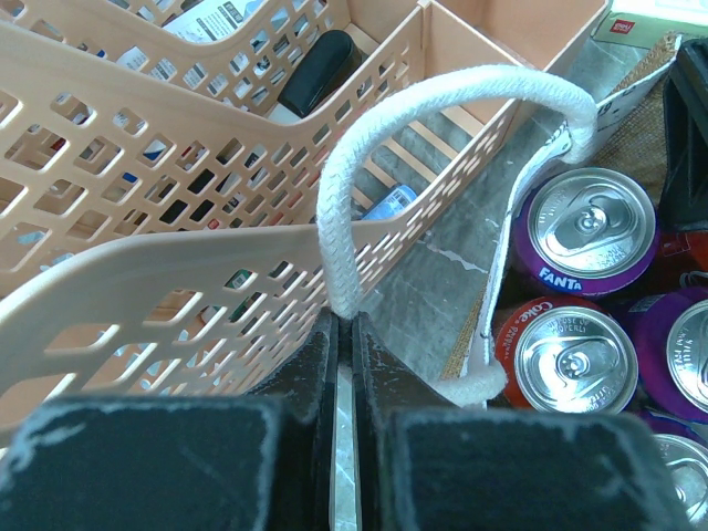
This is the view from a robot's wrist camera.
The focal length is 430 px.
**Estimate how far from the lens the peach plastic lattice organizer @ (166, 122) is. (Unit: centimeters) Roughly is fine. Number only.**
17

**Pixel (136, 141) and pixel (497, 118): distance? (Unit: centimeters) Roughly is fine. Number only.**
18

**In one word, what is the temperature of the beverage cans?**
Unknown

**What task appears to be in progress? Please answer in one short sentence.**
The gripper appears to be grasping the white rope handle of a bag that holds drink cans.

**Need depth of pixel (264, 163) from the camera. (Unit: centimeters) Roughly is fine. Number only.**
25

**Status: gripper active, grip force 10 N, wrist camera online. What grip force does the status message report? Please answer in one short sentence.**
The reported grip force is 10 N.

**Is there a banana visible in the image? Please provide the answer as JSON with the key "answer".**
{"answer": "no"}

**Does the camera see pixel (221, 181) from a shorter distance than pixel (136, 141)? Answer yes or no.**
No.

